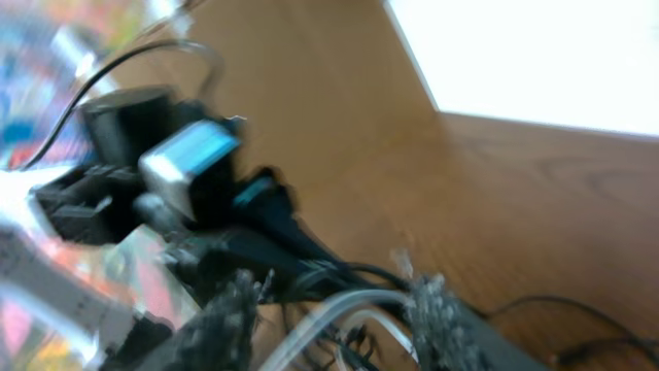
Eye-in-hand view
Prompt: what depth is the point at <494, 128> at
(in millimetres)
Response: Roughly 729 millimetres.

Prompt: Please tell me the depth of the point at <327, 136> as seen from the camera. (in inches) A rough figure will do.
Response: Roughly 39 inches.

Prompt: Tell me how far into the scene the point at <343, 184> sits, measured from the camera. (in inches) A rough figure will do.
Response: Roughly 36 inches.

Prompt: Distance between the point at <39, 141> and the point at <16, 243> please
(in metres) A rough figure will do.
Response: Roughly 0.63 metres.

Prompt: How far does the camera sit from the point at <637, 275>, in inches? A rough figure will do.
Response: Roughly 13 inches.

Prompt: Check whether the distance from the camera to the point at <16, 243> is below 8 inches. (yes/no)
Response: No.

